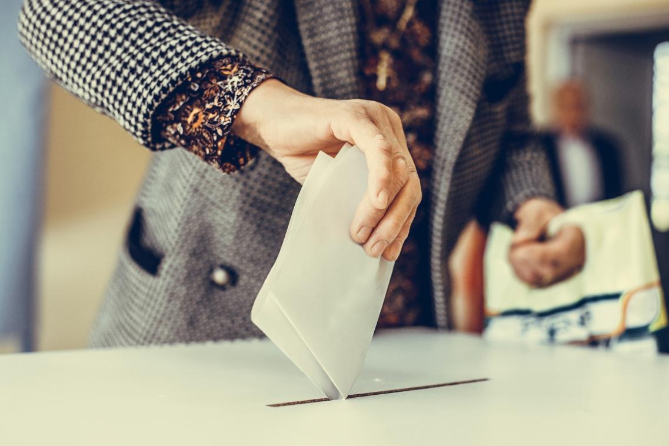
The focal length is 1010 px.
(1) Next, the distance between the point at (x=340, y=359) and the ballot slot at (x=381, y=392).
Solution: I'd say 67 mm.
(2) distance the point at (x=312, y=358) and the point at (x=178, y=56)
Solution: 281 mm or so.
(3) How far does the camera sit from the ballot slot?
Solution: I'd say 769 mm.
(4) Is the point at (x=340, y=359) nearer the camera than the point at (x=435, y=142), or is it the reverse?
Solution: The point at (x=340, y=359) sits closer.
